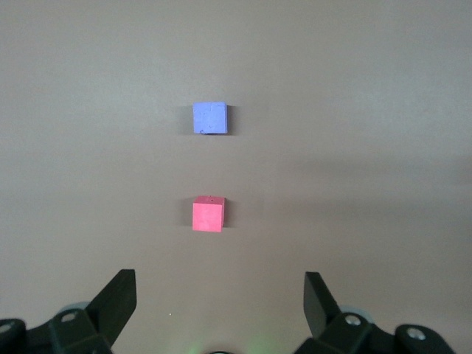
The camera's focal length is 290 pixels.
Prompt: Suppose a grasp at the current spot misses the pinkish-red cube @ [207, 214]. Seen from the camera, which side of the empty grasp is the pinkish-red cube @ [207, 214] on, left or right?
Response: left

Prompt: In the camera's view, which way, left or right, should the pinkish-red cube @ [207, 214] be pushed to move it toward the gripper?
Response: right

